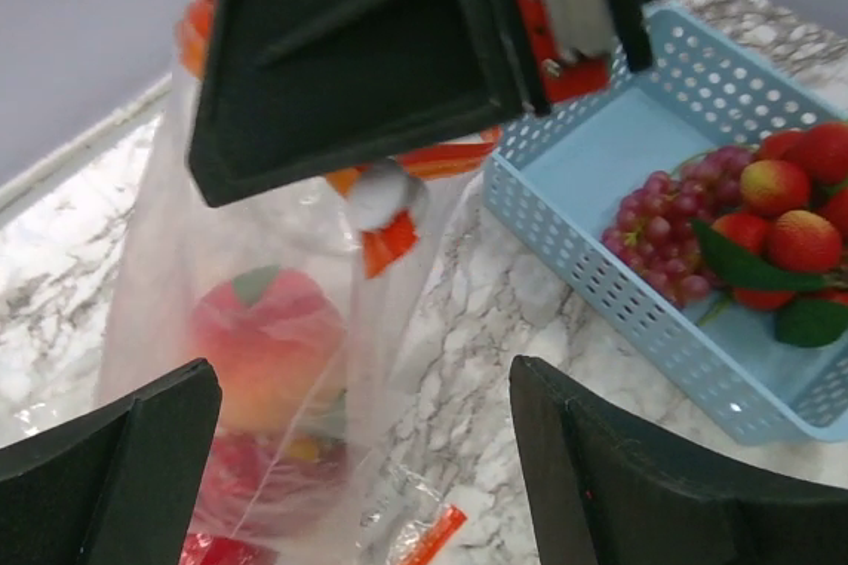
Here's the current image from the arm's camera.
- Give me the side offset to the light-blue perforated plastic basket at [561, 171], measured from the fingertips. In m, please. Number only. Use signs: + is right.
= 0.155
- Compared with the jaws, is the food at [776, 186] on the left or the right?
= right
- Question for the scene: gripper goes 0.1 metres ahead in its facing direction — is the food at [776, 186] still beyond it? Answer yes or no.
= Yes.
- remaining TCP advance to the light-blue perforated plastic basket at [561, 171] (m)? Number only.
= 0.316
